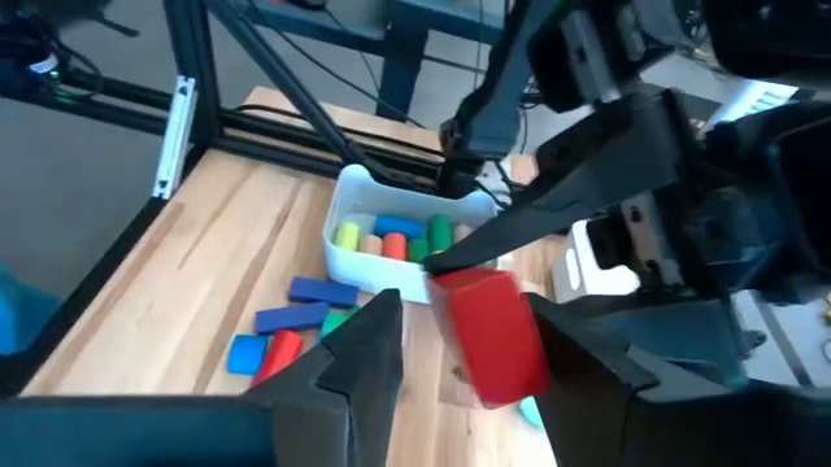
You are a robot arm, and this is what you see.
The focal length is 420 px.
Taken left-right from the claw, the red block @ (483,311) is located 0.2 cm right.
